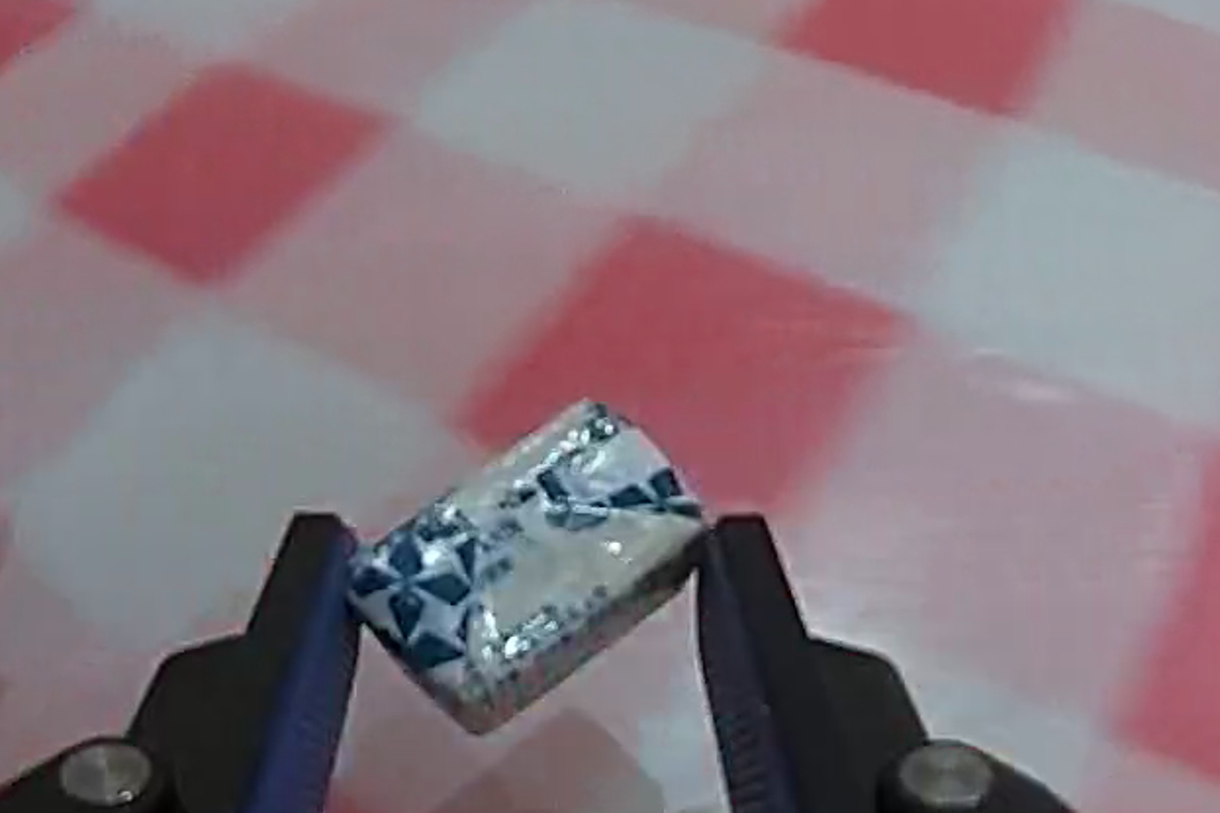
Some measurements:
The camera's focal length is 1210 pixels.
The real-world length of the small blue-and-white snack packet at 496,592 comes to approximately 1.4 in.
The small blue-and-white snack packet at 496,592 is roughly 0.9 in across.
